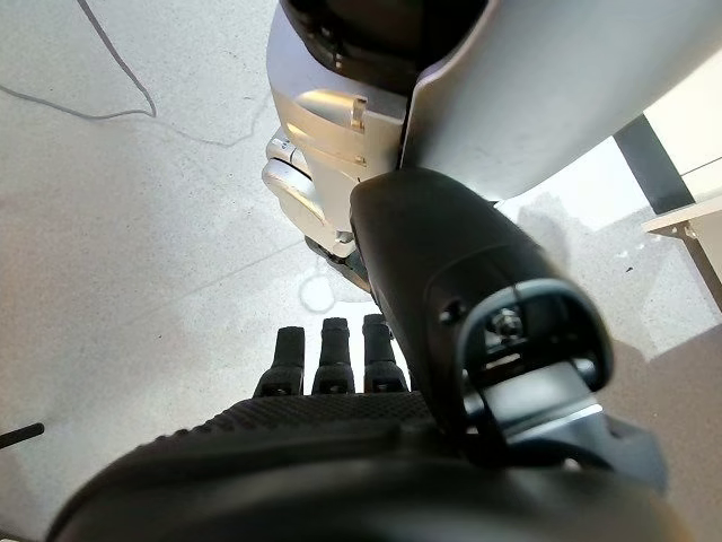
The distance between the lens and the surface at column 588, row 282 is 29.0 in.
The estimated distance from the surface at column 326, row 265 to the surface at column 588, row 282 is 22.0 in.
The surface at column 674, row 98 is at a depth of 23.1 in.
The camera's distance to the surface at column 584, row 166 comes out to 29.7 in.
The vector from the surface at column 584, row 166 to the surface at column 38, row 525 has a length of 51.4 in.
The segment joining the surface at column 674, row 98 and the surface at column 621, row 405 has a length of 23.5 in.
